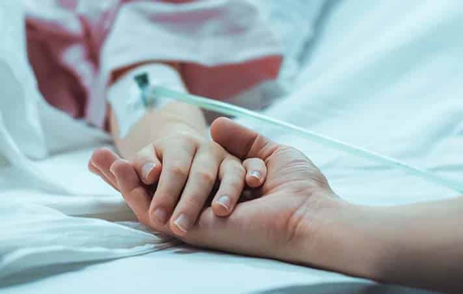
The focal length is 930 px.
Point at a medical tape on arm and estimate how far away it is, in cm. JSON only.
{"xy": [133, 97], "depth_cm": 73.7}
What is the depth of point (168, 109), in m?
0.703
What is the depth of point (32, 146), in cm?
67.6
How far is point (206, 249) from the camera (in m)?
0.512
